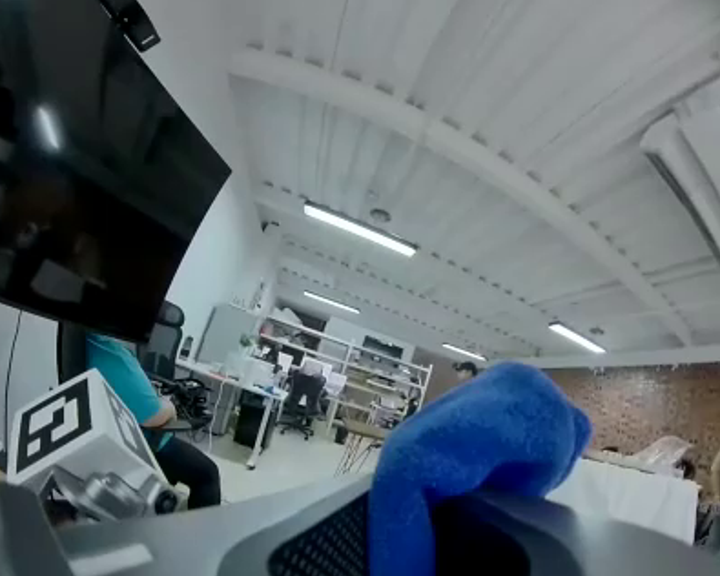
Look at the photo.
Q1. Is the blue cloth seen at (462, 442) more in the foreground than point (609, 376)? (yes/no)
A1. Yes

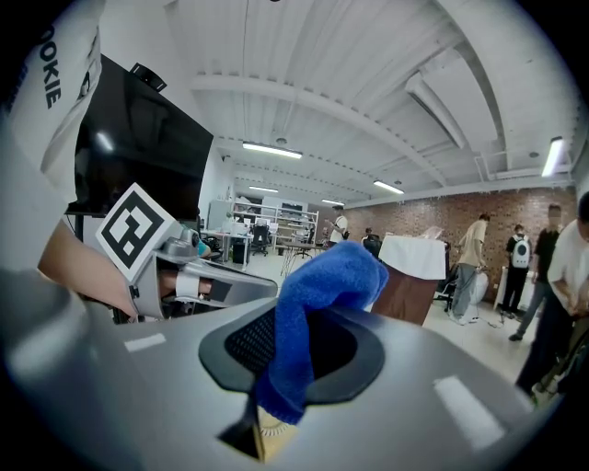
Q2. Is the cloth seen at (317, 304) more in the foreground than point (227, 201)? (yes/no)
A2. Yes

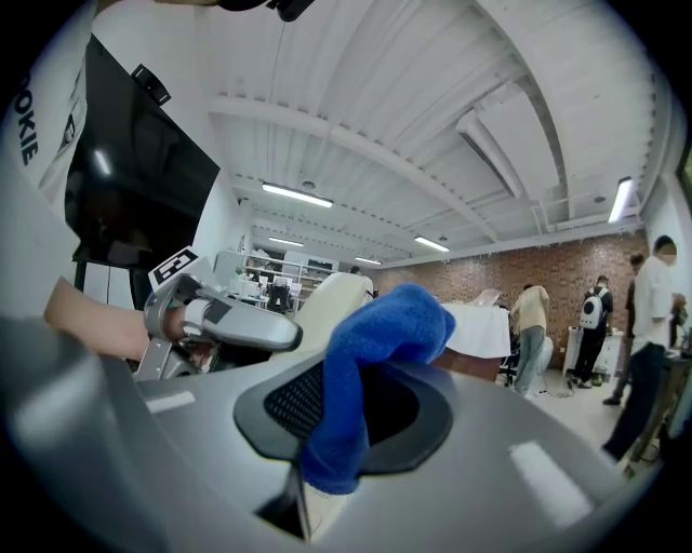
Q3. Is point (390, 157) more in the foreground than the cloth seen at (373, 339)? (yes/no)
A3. No

